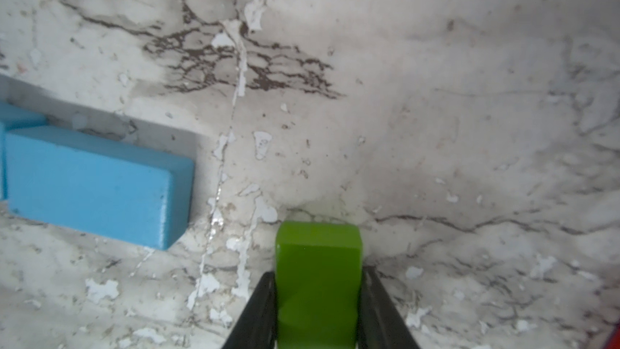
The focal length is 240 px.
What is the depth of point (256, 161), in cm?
9.2
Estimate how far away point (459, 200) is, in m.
0.091
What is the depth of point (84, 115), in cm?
9.2
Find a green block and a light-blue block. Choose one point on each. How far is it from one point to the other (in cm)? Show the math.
Green block: pixel (318, 250), depth ≈ 8.1 cm
Light-blue block: pixel (87, 183), depth ≈ 8.2 cm
Offset in the image plane ≈ 8.1 cm
Depth offset = 8.2 − 8.1 = 0.1 cm
Straight-line distance = √(offset in the image plane² + depth offset²) = √(8.1² + 0.1²) = 8.1 cm
